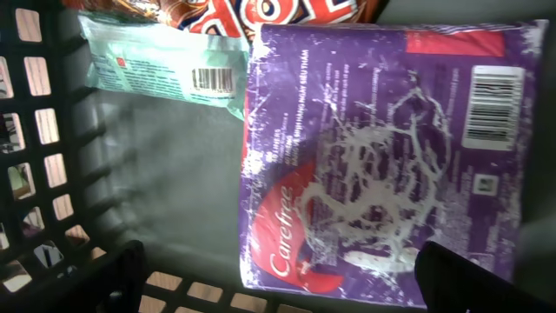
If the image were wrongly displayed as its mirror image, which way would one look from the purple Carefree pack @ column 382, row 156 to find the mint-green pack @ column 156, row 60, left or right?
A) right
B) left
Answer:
A)
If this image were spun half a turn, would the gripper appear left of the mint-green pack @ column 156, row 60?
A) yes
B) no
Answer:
A)
